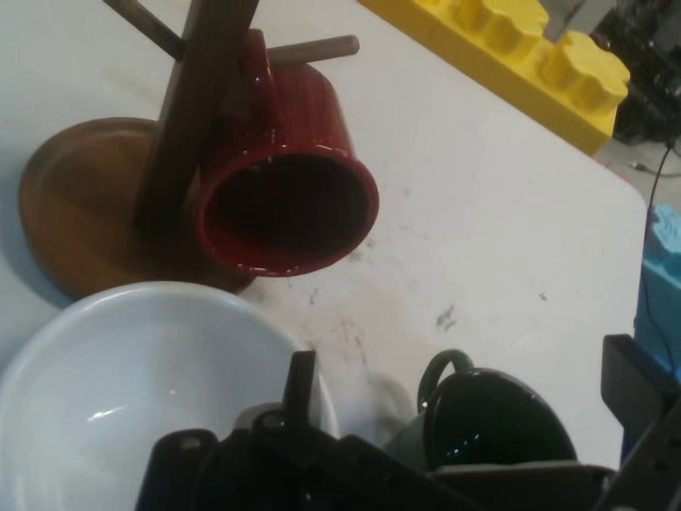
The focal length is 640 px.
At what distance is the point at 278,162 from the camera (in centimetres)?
38.4

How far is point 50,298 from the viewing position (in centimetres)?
35.1

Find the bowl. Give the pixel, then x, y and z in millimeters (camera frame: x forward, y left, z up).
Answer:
[128,394], at (321, 106, -69)

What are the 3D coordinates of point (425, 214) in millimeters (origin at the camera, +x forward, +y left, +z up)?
(526, -68, 33)

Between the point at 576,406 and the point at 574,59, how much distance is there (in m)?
0.652

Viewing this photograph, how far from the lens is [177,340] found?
1.053 ft

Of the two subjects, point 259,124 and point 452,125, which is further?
point 452,125

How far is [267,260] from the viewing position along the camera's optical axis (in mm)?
366

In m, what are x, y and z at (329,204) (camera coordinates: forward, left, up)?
(0.376, 0.007, 0.029)

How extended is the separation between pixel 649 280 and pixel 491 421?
0.822 m

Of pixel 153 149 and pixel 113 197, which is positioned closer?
pixel 153 149

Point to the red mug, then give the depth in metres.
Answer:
(286, 192), 0.388 metres

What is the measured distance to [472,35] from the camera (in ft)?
3.157

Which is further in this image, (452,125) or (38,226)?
(452,125)

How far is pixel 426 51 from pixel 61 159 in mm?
421

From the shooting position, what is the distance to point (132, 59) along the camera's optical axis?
1.593ft

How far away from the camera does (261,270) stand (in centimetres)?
36.0

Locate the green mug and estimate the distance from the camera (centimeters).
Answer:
(501, 426), 35.6 centimeters

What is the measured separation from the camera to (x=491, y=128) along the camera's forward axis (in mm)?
645

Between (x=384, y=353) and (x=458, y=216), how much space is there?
16.8 centimetres
